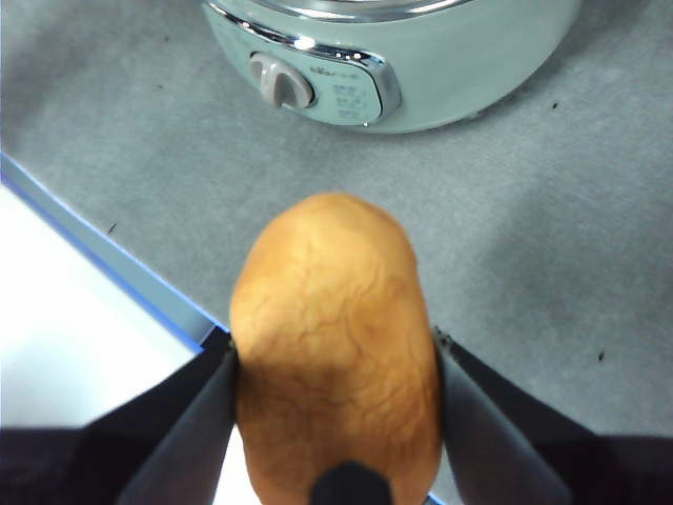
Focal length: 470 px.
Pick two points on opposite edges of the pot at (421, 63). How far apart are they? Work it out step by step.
Physical size ≈ 18.7 cm
Edges: (236, 67), (538, 67)
Apparent size = 538 - 236 = 302 px
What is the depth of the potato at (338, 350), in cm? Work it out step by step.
Physical size ≈ 4.7 cm
Edges: (238, 358), (434, 344)
Apparent size = √((434 - 238)² + (358 - 344)²) = 196 px
Distance = focal length · physical size / apparent size = 470 · 4.7 / 196 = 11.3 cm
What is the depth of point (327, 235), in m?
0.112
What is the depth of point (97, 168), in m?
0.377
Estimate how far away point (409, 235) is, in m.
0.328
